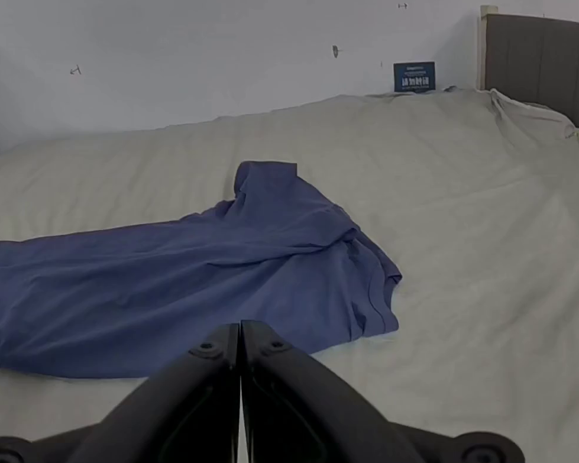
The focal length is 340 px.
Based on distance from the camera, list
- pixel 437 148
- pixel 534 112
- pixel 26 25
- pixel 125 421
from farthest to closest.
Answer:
pixel 26 25
pixel 534 112
pixel 437 148
pixel 125 421

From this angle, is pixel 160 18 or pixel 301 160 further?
pixel 160 18

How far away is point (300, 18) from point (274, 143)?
21.76 inches

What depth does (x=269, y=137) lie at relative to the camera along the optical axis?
0.856 m

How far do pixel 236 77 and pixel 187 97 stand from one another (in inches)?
7.68

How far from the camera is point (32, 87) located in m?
1.000

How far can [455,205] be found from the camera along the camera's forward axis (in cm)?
51.4

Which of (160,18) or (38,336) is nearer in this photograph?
(38,336)

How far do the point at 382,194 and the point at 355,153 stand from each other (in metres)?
0.180

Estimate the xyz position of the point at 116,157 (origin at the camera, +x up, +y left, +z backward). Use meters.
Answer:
(0.195, 0.476, -0.829)

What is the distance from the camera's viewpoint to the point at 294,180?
59.4cm

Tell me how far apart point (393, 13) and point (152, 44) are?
34.86 inches

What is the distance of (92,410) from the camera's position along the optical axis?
27.3cm

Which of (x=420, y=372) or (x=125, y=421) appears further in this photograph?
(x=420, y=372)

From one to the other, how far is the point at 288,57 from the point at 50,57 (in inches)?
36.76

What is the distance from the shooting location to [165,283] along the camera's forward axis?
15.93 inches

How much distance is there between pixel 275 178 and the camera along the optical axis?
1.890ft

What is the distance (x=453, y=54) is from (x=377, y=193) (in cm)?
95.8

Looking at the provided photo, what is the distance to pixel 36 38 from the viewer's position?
2.926ft

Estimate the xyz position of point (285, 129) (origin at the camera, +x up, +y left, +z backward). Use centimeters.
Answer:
(28.1, 0.8, -89.9)

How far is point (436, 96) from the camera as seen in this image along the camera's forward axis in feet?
3.374

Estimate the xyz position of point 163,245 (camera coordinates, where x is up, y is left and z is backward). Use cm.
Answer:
(-2.4, 18.5, -47.5)

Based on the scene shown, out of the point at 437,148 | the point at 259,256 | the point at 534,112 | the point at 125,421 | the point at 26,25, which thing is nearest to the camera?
the point at 125,421
